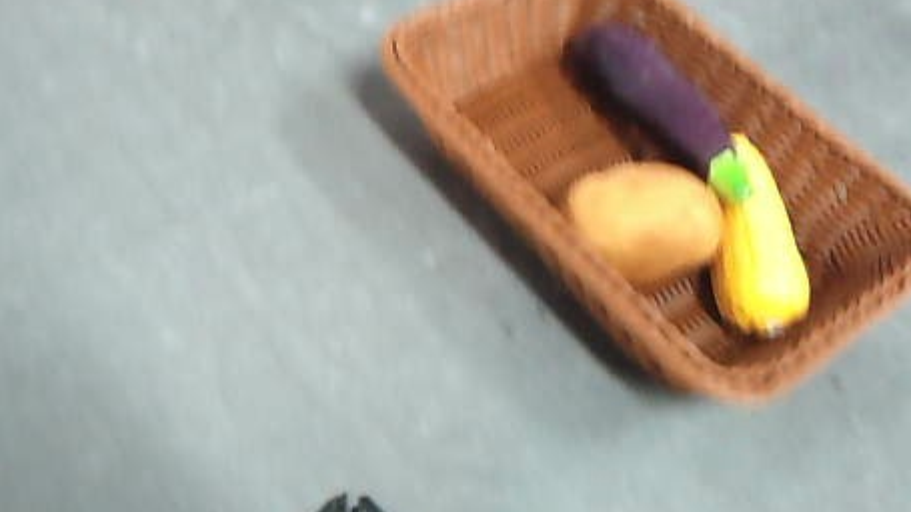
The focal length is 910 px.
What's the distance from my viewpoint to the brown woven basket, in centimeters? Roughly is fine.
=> about 60 centimetres
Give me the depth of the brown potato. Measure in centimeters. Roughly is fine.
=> about 48 centimetres
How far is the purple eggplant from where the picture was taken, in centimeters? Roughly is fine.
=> about 55 centimetres
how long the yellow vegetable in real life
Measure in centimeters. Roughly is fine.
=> about 10 centimetres
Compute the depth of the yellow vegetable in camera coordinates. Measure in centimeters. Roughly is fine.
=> about 49 centimetres
